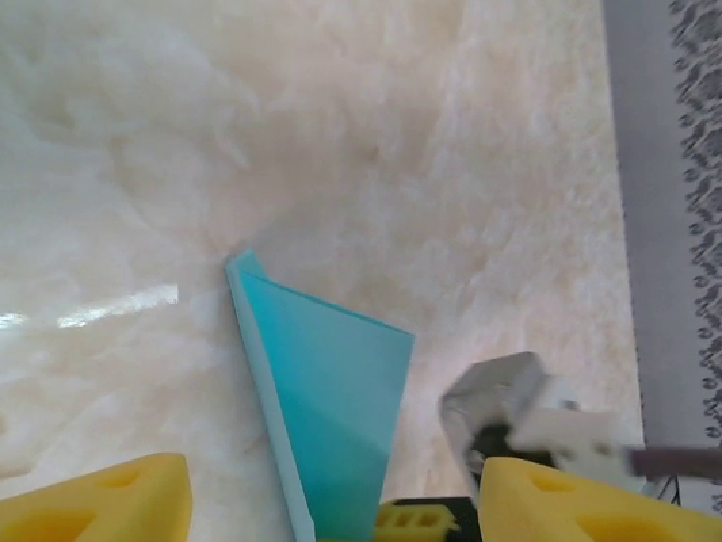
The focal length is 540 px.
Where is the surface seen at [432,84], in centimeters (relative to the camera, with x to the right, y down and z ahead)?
(4.3, -11.1, 32.5)

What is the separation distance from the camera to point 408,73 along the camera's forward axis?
308 millimetres

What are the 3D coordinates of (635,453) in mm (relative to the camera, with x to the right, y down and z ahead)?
(65, 43, 128)

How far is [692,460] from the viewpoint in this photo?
0.401ft

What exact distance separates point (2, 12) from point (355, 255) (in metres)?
0.169

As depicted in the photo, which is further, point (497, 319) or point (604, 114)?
point (604, 114)

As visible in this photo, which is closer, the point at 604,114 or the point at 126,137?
the point at 126,137

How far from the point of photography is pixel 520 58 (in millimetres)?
413

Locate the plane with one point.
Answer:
[327,390]

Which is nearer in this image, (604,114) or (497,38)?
(497,38)

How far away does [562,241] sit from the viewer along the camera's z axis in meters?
0.453

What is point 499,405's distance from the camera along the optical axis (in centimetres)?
14.7

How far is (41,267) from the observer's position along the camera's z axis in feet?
0.530

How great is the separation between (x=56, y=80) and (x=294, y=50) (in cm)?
11.0

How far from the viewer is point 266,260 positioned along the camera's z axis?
0.227 metres

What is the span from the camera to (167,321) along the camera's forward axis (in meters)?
0.192

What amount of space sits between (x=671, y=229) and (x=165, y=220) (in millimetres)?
606

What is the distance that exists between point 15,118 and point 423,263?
0.211 meters
